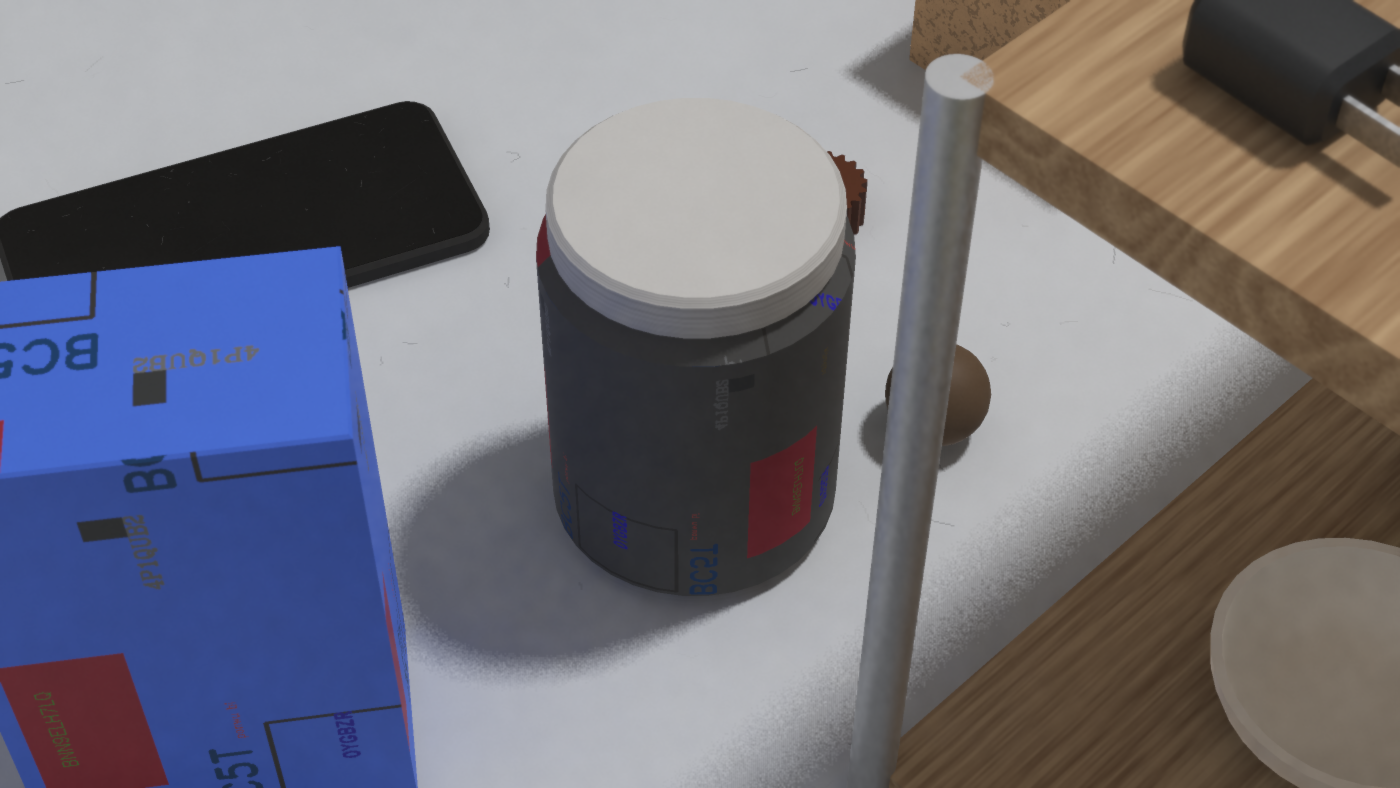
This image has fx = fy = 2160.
Operator: Determine whether the jar at (695,342) is narrower than 3.4 cm. Return a boolean.
Robot: False
Operator: Which is further into the scene, the phone at (269,204) or the jar at (695,342)?
Robot: Looks like the phone.
Operator: Tell me the actual length of the jar at (695,342). Use cm.
Robot: That's around 14 cm.
